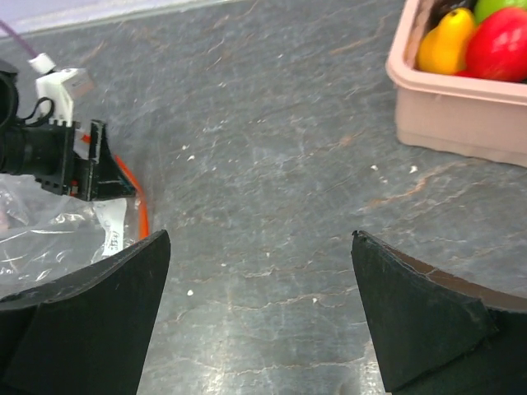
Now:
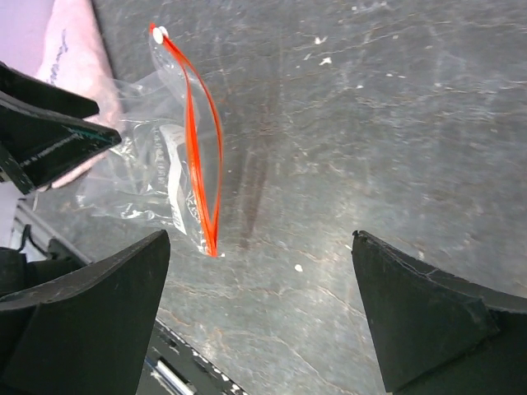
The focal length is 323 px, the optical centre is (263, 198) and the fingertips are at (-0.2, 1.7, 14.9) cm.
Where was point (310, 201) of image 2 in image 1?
[192, 243]
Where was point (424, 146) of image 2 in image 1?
[256, 194]
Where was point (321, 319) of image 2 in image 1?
[213, 324]
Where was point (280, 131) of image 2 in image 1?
[164, 203]
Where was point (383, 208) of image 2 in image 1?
[240, 233]
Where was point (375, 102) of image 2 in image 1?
[224, 175]
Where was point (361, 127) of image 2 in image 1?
[219, 191]
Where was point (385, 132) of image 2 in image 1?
[233, 190]
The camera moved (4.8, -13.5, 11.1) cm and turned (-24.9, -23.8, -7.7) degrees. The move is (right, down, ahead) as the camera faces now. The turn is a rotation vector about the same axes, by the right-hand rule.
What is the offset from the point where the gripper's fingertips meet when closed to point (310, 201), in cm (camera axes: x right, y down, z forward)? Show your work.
Match in image 1: (192, 243)
Lens distortion: small
With the camera's turn undone = (192, 243) rotated by (24.9, 23.8, 7.7) degrees = (334, 97)
Parallax in y = 97 − 201 = -104 px
Pixels from centre = 97 − 198 = -101 px
Depth = (focal length × move down − pixels from centre × move ahead) ÷ parallax = (323 × (-13.5) − (-101) × 11.1) ÷ (-104) = (-4360.5 − (-1121.1)) ÷ (-104) = -3239.4 ÷ (-104) = 31.1 cm
Right of the camera = (x − centre x) × depth ÷ focal length = (310 − 263) × 31.1 ÷ 323 = 4.5 cm
Down from the camera = (y − centre y) × depth ÷ focal length = (201 − 198) × 31.1 ÷ 323 = 0.3 cm
From the fingertips = (right, down, depth) − fingertips = (4.5, 0.3, 31.1) − (-0.2, 1.7, 14.9) = (4.7, -1.4, 16.2) cm
Between the fingers? no
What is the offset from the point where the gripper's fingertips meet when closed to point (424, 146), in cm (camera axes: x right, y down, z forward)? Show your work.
Match in image 1: (256, 194)
Lens distortion: small
With the camera's turn undone = (256, 194) rotated by (24.9, 23.8, 7.7) degrees = (419, 43)
Parallax in y = 43 − 146 = -103 px
Pixels from centre = 43 − 198 = -155 px
Depth = (focal length × move down − pixels from centre × move ahead) ÷ parallax = (323 × (-13.5) − (-155) × 11.1) ÷ (-103) = (-4360.5 − (-1720.5)) ÷ (-103) = -2640 ÷ (-103) = 25.6 cm
Right of the camera = (x − centre x) × depth ÷ focal length = (424 − 263) × 25.6 ÷ 323 = 12.8 cm
Down from the camera = (y − centre y) × depth ÷ focal length = (146 − 198) × 25.6 ÷ 323 = -4.1 cm
From the fingertips = (right, down, depth) − fingertips = (12.8, -4.1, 25.6) − (-0.2, 1.7, 14.9) = (13.0, -5.8, 10.7) cm
Between the fingers? no
